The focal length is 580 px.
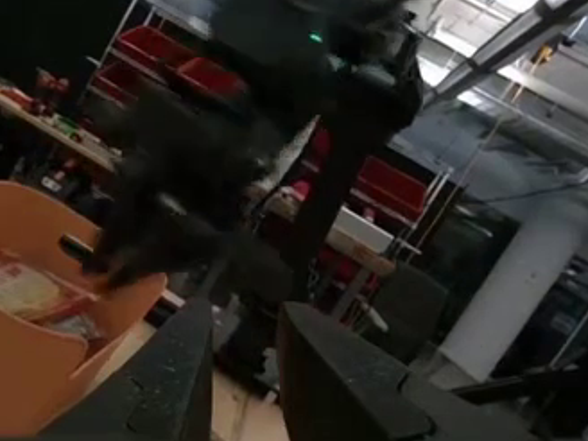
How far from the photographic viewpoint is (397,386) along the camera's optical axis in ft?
0.24

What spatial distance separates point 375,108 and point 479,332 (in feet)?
13.73

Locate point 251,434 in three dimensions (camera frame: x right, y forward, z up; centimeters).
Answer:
(-4.6, 62.5, -23.2)

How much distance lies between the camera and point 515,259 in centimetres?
453.3

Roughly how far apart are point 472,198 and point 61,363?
4.33 meters

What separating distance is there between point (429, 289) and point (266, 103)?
10.304 ft

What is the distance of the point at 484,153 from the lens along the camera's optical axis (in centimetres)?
440.6

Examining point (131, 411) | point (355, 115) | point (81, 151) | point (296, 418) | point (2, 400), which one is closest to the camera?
point (131, 411)

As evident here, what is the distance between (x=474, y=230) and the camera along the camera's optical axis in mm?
4407

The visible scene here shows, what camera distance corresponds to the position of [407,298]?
131.17 inches

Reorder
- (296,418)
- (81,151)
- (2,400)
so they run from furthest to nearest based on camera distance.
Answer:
(81,151), (2,400), (296,418)

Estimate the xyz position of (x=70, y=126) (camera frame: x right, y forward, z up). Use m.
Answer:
(-1.243, 3.093, 0.528)

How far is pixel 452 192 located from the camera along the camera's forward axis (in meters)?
4.30

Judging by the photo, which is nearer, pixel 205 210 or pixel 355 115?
pixel 205 210

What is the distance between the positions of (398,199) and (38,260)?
2.85m

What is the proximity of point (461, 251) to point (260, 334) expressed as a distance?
3.85m

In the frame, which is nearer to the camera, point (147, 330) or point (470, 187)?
point (147, 330)

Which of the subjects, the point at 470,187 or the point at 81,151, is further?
the point at 470,187

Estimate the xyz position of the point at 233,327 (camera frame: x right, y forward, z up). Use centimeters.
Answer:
(-8.0, 76.2, -14.1)

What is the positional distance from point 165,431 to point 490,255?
4.63m

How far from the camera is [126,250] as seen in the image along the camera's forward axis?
36.5 cm

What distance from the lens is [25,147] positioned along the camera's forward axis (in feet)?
9.93

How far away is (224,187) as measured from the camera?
36.0cm
